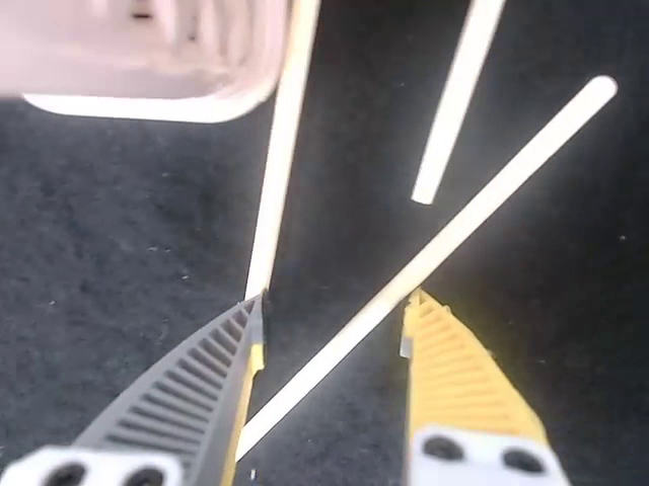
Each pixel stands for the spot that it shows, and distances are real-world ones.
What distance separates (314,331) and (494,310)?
49mm

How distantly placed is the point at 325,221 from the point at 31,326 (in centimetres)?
9.4

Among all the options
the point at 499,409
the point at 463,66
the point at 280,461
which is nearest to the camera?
the point at 499,409

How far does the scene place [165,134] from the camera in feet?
0.40

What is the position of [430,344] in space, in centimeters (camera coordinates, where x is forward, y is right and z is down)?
(10.5, 2.7, 2.5)

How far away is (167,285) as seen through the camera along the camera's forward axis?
0.13 metres

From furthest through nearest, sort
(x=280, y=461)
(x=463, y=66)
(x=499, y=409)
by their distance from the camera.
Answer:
(x=280, y=461), (x=463, y=66), (x=499, y=409)

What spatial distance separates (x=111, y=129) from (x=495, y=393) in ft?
0.37

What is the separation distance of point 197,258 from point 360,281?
0.05 metres

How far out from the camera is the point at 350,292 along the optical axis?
0.13m

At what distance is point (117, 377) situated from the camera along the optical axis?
0.14 meters

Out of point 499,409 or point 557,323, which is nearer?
point 499,409

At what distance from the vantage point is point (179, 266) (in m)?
0.13

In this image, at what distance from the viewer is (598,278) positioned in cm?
11.9

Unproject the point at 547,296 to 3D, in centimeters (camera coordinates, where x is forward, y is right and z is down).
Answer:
(12.2, 6.2, 1.6)

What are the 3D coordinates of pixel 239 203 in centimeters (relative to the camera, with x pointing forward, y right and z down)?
(12.5, -2.0, -0.9)

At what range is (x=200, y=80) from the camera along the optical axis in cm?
11.8

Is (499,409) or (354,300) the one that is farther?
(354,300)

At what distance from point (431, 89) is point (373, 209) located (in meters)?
0.03

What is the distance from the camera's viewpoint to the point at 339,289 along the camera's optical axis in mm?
128

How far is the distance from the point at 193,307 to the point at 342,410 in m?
0.05

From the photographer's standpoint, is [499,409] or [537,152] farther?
[537,152]

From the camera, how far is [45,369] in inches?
5.60
